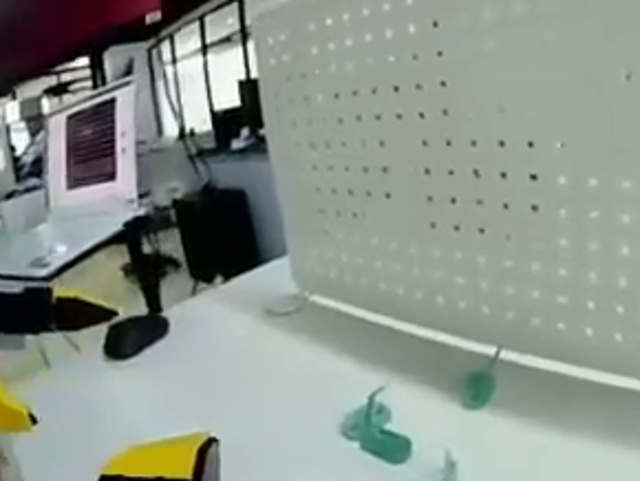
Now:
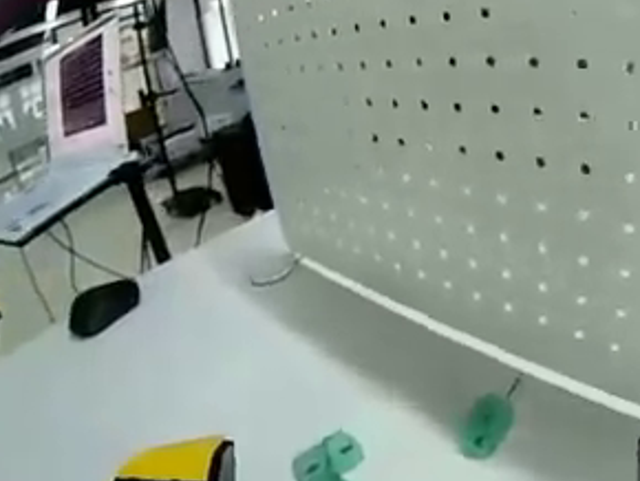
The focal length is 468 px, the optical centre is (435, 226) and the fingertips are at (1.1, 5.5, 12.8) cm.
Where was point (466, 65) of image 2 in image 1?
[460, 145]
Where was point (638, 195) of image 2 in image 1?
[600, 226]
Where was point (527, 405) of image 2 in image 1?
[506, 374]
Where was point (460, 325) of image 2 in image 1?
[450, 330]
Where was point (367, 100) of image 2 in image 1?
[380, 168]
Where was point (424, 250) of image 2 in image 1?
[423, 276]
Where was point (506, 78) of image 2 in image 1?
[494, 154]
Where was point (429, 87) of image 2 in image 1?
[430, 160]
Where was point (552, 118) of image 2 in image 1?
[531, 179]
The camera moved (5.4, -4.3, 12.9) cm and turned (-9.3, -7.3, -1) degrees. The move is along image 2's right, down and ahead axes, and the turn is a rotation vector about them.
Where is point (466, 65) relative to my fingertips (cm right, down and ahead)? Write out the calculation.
Same point in image 1: (460, 145)
Lens distortion: small
Corrected for the turn = (460, 145) rotated by (9.3, 7.3, 1) degrees = (525, 63)
Disparity in x = 525 - 466 = 59 px
Pixels from centre = 525 - 435 = 90 px
Depth = (focal length * move right - pixels from centre * move ahead) / disparity = (468 * 5.4 - 90 * 12.9) / 59 = (2527.2 - 1161) / 59 = 1366.2 / 59 = 23.2 cm
Right of the camera ≈ 1.6 cm
Down from the camera ≈ -8.4 cm
From the fingertips = (right, down, depth) - fingertips = (1.6, -8.4, 23.2) - (1.1, 5.5, 12.8) = (0.5, -13.9, 10.4) cm
Would the fingertips close on that exact spot? no
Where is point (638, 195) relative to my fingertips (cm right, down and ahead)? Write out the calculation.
Same point in image 1: (600, 226)
Lens distortion: too large to triangulate
Depth by eye ≈ 20.3 cm
Right of the camera ≈ 9.5 cm
Down from the camera ≈ -1.4 cm
From the fingertips = (right, down, depth) - fingertips = (9.5, -1.4, 20.3) - (1.1, 5.5, 12.8) = (8.4, -6.9, 7.5) cm
Would the fingertips close on that exact spot? no
